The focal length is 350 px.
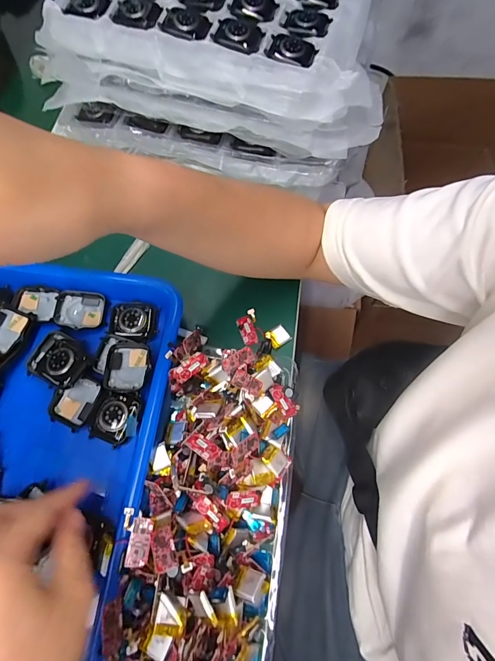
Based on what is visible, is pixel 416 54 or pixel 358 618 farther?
pixel 416 54

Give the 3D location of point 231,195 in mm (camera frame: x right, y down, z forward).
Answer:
(-10, -84, 218)

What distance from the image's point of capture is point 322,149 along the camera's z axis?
360 millimetres

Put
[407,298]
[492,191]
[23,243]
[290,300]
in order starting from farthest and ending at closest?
[290,300] → [407,298] → [492,191] → [23,243]

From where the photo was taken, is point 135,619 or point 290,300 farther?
point 290,300

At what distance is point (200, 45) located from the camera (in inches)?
13.16

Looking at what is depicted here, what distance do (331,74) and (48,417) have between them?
39.1 cm

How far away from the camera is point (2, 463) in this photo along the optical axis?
28.2 cm

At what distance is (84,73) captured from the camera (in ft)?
1.195

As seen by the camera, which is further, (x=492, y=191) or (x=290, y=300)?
(x=290, y=300)

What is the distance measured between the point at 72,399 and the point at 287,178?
1.010ft

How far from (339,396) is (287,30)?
388 mm

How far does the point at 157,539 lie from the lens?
0.791ft

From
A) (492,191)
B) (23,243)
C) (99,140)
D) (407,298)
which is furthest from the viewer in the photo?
(99,140)

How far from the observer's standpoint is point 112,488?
0.917ft

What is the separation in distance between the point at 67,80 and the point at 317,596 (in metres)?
0.630

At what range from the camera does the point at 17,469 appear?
0.927 ft

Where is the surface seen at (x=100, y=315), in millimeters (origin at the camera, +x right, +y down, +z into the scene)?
(-140, -14, 335)

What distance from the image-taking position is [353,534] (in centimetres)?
41.2

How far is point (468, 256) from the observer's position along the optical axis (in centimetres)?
22.1

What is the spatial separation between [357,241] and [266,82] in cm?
18.1

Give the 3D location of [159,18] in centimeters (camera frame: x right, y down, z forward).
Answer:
(-8.6, -30.4, 34.4)

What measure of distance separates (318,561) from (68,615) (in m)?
0.338
